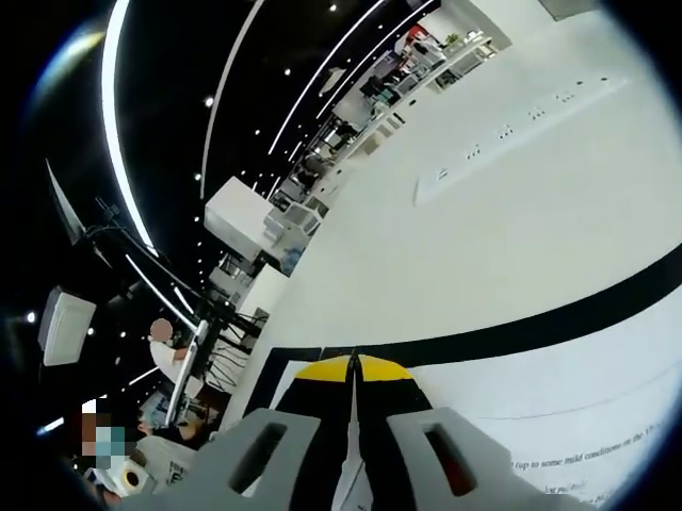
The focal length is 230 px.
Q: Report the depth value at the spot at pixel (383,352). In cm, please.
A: 13.5
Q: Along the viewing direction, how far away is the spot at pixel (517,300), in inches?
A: 3.1
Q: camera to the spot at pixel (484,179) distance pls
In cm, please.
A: 14.9
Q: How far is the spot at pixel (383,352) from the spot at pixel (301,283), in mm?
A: 328
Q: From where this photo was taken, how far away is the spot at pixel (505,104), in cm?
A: 17.4
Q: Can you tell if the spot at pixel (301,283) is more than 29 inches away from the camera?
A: No
